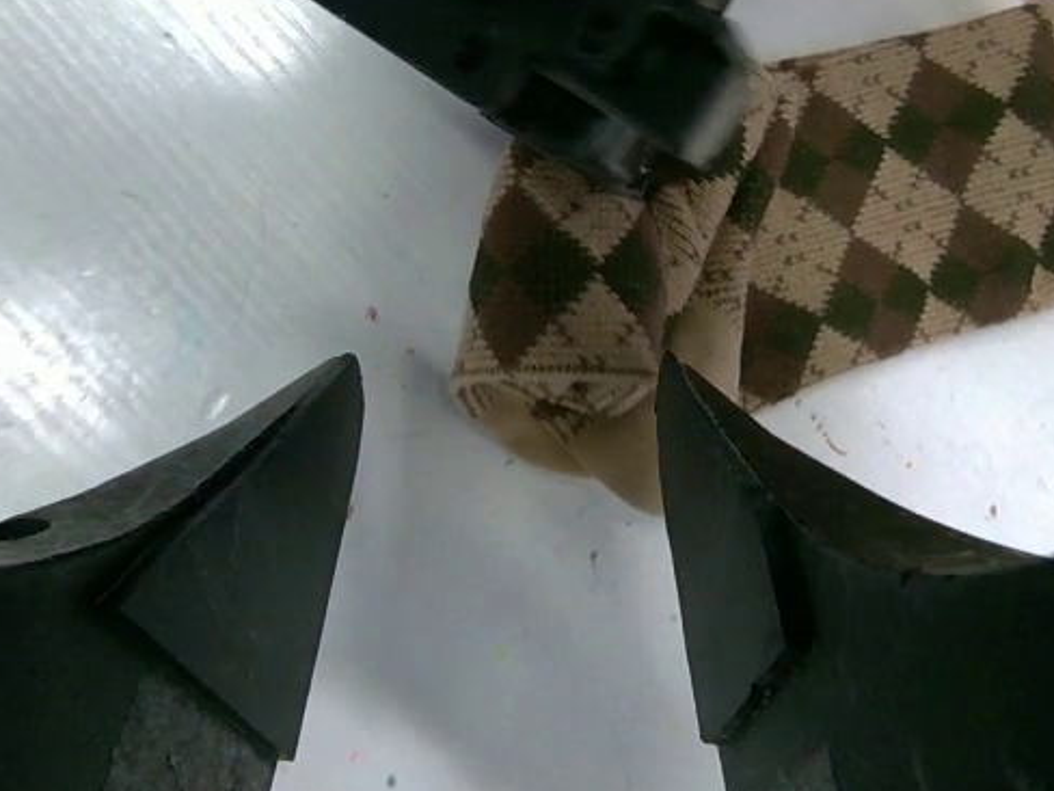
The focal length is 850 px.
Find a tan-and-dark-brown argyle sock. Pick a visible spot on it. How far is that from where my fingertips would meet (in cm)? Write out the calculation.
Where the fingertips would meet: at (505, 382), depth: about 14.9 cm
Tan-and-dark-brown argyle sock: at (934, 184), depth: about 20.7 cm
Forward = object depth - fingertip depth = 20.7 - 14.9 = 5.8 cm
Right of the fingertips: about 10.3 cm
Down from the fingertips: about -4.1 cm
Distance = sqrt(forward^2 + right^2 + down^2) = sqrt(5.8^2 + 10.3^2 + (-4.1)^2) = 12.5 cm
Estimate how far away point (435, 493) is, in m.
0.18
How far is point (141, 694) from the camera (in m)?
0.07
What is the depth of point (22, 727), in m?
0.06
